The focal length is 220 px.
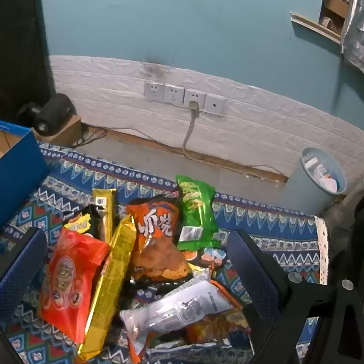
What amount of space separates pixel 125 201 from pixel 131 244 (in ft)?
0.41

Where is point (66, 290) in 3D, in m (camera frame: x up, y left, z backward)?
(-0.137, 0.133, -0.217)

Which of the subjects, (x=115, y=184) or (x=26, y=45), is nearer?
(x=115, y=184)

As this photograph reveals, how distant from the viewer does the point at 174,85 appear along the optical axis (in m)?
0.81

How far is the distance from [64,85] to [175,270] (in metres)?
1.03

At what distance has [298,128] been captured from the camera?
2.665ft

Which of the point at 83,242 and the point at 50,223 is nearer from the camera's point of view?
the point at 83,242

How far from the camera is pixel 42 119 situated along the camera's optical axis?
79.2 centimetres

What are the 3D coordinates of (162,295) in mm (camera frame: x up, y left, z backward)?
(-158, 20, -277)

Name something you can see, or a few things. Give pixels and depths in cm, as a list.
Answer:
- green bag (196,213): 34.4 cm
- patterned blue cloth (270,223): 39.9 cm
- white packet (178,312): 21.7 cm
- red bag (70,284): 22.3 cm
- orange bag (157,238): 28.7 cm
- grey waste bin (317,181): 67.1 cm

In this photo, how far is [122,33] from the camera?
0.68m

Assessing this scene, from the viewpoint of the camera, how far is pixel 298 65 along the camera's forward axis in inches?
25.01

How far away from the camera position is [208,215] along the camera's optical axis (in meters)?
0.34

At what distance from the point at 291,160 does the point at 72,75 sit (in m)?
1.10

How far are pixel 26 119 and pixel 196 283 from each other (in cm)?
100.8

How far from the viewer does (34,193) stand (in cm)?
34.6

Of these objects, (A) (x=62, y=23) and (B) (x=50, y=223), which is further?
(A) (x=62, y=23)

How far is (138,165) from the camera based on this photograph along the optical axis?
0.97 meters
